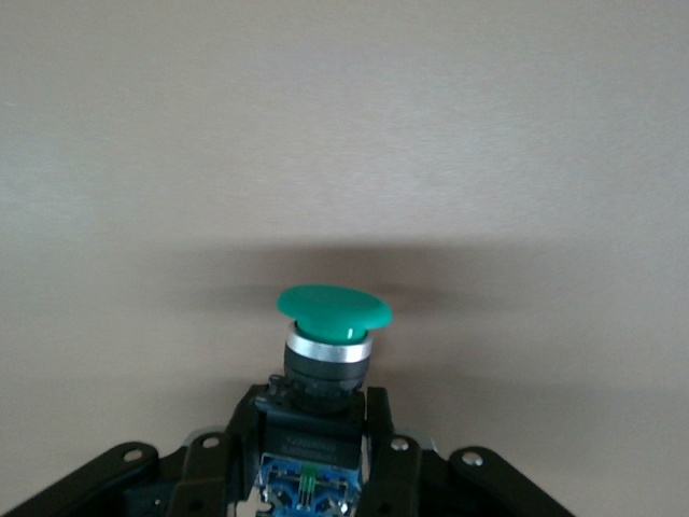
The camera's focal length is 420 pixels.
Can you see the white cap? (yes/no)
No
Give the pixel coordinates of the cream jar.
I can't tell, because I don't see any cream jar.
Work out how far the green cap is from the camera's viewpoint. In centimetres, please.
13.7 centimetres
